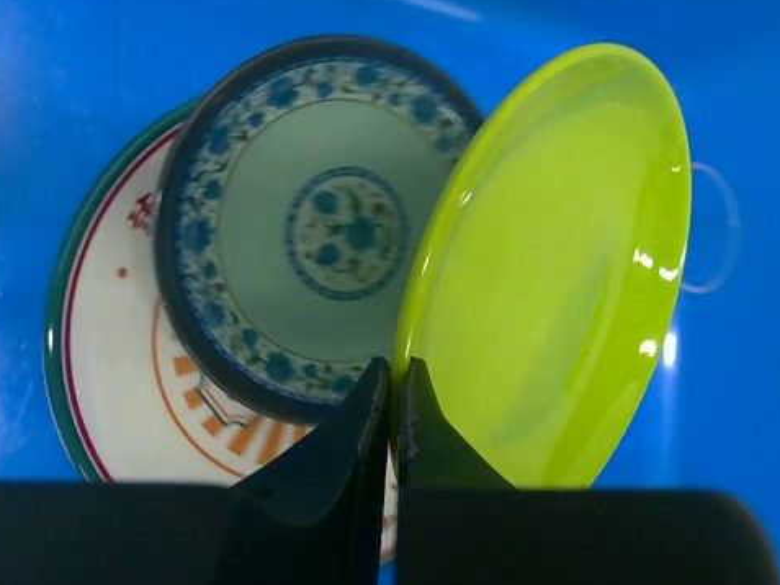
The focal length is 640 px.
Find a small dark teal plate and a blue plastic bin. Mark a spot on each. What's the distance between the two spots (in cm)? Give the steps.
Small dark teal plate: at (304, 174), depth ~ 24.8 cm
Blue plastic bin: at (66, 22), depth ~ 23.0 cm
Offset in the image plane ~ 9.9 cm
Depth offset = 24.8 - 23.0 = 1.8 cm
Total distance = sqrt(offset in the image plane**2 + depth offset**2) = sqrt(9.9**2 + 1.8**2) = 10.1 cm
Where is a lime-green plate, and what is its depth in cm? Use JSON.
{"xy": [545, 280], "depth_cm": 19.9}
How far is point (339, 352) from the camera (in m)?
0.263
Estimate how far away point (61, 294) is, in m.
0.204
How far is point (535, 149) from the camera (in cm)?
17.7
